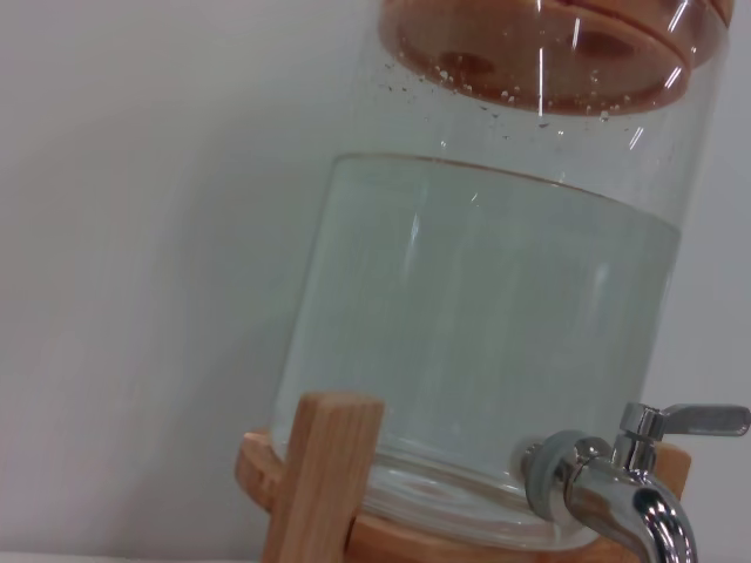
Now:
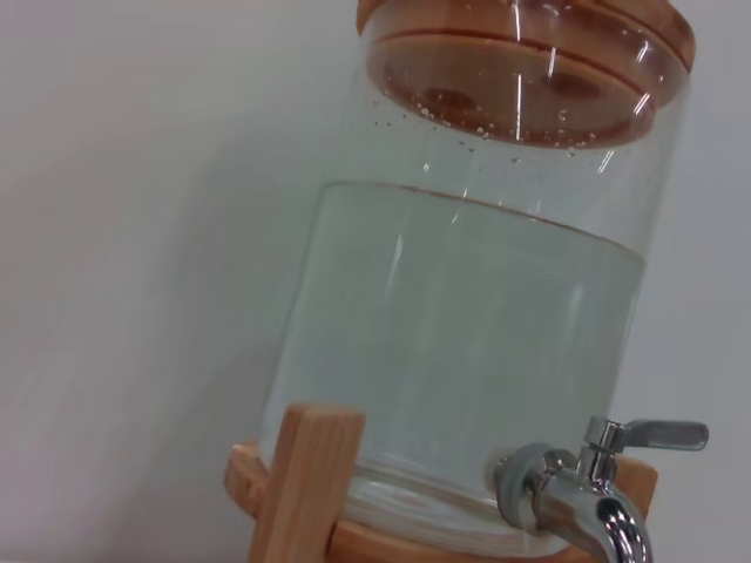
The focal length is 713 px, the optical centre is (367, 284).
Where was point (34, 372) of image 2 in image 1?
[38, 357]
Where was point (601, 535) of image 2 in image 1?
[639, 528]
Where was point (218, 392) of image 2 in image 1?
[228, 375]
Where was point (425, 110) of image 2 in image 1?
[444, 73]
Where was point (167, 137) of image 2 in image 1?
[169, 110]
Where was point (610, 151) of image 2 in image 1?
[646, 116]
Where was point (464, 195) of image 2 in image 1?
[486, 164]
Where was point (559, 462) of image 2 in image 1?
[591, 451]
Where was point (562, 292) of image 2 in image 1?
[593, 269]
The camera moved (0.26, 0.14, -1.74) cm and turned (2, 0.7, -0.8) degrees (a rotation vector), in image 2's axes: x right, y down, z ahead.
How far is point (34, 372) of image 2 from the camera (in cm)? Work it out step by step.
In image 1: (38, 357)
Lens distortion: small
Corrected for the turn = (38, 357) rotated by (-2, -0.7, 0.8) degrees = (25, 378)
Parallax in x = 25 - 34 = -9 px, too small to triangulate
Estimated depth ≈ 39.9 cm
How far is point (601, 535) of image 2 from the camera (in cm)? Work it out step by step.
In image 1: (639, 528)
Lens distortion: small
Corrected for the turn = (639, 528) rotated by (-2, -0.7, 0.8) degrees = (629, 559)
Parallax in x = 629 - 601 = 28 px
Pixels from centre = 629 - 367 = 262 px
Depth = (focal length * move right - pixels from centre * move ahead) / parallax = (713 * 0.26 - 262 * (-1.74)) / 28 = (185.38 - (-455.88)) / 28 = 641.26 / 28 = 22.9 cm
